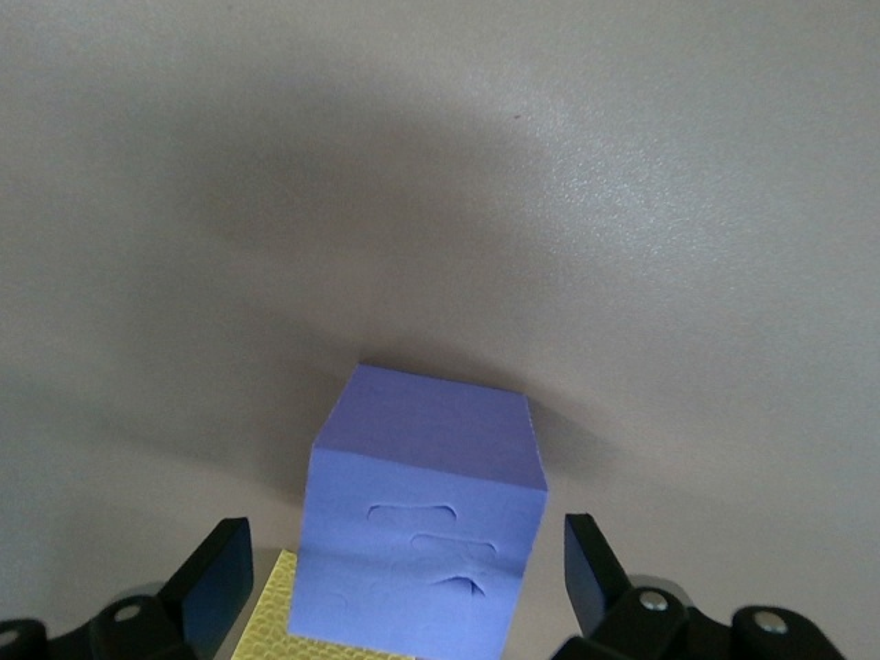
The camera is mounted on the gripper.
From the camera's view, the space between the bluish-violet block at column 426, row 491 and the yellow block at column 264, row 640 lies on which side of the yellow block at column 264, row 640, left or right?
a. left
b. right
b
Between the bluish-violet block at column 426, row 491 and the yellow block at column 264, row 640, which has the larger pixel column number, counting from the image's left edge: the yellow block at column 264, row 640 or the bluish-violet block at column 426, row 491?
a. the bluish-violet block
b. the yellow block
a
